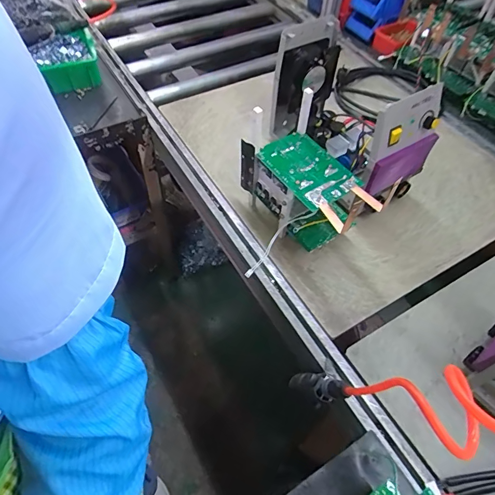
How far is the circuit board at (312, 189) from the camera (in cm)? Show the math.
Edges: (267, 143), (350, 226)
Actual size ≈ 19.6 cm
Size in the image = sqrt((350 - 267)^2 + (226 - 143)^2) = 117 px
Focal length ≈ 380 px
Distance from the camera = focal length * actual size / size in the image = 380 * 19.6 / 117 = 63.7 cm
